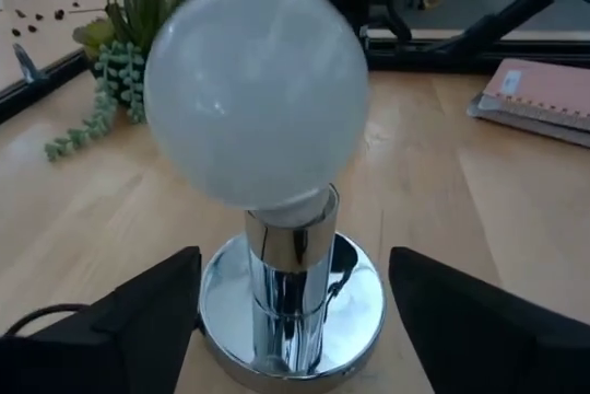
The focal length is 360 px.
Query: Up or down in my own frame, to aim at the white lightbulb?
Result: up
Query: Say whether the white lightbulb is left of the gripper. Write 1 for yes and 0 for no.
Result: 1
